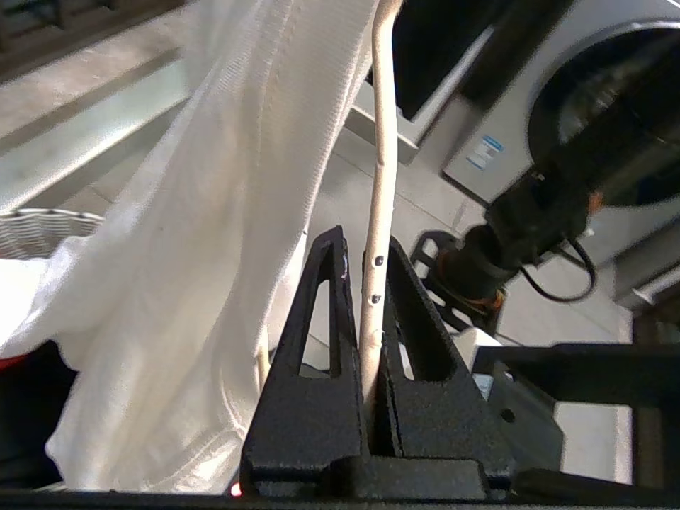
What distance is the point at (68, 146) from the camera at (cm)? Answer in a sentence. The point at (68, 146) sits 92.9 cm from the camera.
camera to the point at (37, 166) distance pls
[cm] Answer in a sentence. The depth at the point at (37, 166) is 87.8 cm.
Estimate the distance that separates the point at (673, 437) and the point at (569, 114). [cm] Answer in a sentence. The distance separating the point at (673, 437) and the point at (569, 114) is roughly 121.8 cm.
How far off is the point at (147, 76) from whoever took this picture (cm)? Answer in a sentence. From the viewpoint of this photo, the point at (147, 76) is 105.1 cm away.
